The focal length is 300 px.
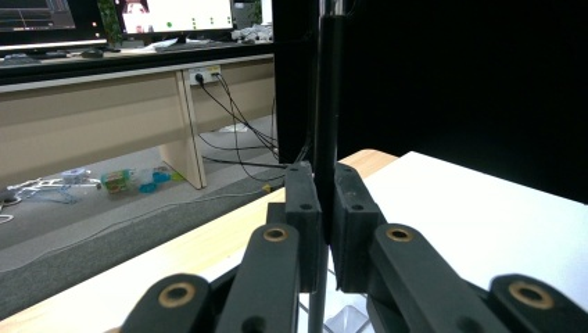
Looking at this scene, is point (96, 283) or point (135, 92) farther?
point (135, 92)

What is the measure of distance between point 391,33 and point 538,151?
1.824ft

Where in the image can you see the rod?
[326,90]

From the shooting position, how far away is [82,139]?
1.255m

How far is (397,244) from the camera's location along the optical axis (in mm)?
68

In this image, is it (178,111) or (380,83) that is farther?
(178,111)

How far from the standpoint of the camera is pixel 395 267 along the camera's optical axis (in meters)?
0.060

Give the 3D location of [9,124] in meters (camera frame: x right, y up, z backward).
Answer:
(-1.032, 0.153, -1.083)

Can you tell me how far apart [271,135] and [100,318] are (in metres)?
1.731

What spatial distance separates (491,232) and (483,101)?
63.2 cm

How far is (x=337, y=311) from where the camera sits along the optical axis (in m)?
0.263

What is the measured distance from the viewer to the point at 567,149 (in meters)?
0.736

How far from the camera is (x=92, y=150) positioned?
1296 millimetres

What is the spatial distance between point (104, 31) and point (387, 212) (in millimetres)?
1685

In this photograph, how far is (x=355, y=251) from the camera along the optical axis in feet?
0.265

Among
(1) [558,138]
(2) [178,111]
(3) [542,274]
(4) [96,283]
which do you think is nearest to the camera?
(3) [542,274]

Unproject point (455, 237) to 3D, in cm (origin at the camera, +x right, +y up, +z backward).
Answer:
(18.8, -8.3, -34.8)

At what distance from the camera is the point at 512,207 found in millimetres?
398
